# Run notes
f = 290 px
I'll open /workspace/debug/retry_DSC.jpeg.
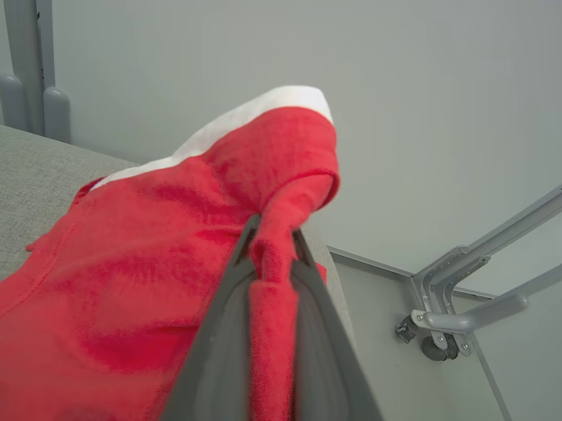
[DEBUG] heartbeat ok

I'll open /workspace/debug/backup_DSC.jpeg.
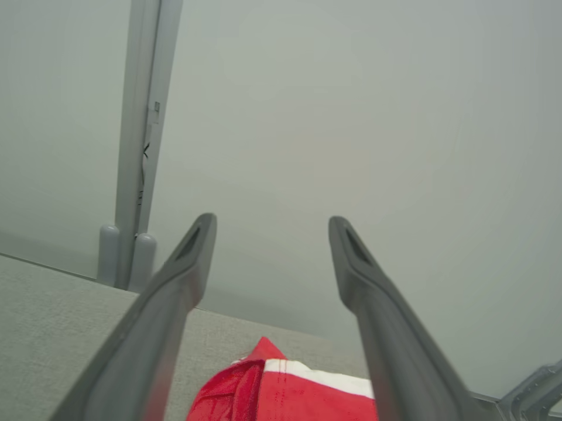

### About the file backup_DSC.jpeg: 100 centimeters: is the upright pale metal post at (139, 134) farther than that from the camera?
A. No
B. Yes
A.

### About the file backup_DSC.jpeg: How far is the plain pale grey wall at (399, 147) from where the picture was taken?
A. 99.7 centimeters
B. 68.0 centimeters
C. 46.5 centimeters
C.

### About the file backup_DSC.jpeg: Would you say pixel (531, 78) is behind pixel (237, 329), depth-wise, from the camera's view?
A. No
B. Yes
B.

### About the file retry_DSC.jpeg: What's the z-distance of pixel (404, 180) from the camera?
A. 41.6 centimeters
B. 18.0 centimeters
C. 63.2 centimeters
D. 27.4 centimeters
C.

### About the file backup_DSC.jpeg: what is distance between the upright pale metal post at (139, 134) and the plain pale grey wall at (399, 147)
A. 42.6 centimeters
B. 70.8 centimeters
A.

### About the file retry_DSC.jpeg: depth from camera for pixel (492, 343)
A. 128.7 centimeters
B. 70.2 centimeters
B.

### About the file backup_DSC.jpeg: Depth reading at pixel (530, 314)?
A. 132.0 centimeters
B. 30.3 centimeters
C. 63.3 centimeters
C.

